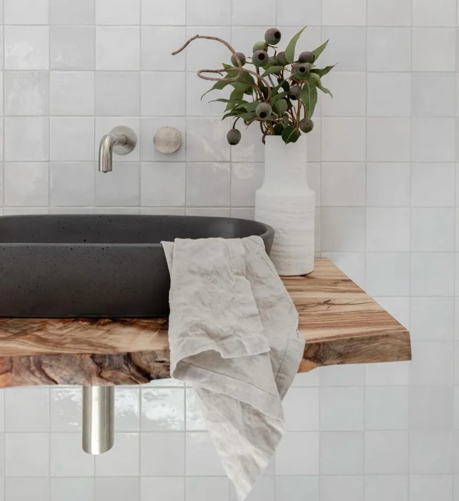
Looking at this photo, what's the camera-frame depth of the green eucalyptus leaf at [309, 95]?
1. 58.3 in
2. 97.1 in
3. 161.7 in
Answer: 1. 58.3 in
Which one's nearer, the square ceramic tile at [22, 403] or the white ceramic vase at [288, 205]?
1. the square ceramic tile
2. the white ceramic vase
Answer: 2. the white ceramic vase
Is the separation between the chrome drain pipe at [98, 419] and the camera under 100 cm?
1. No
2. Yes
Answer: 1. No
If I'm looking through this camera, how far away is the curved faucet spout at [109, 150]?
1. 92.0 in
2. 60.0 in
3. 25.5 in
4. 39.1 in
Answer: 2. 60.0 in
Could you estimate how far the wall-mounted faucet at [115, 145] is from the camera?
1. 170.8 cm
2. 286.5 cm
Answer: 1. 170.8 cm
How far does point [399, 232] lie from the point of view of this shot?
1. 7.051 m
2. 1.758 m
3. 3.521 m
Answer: 2. 1.758 m
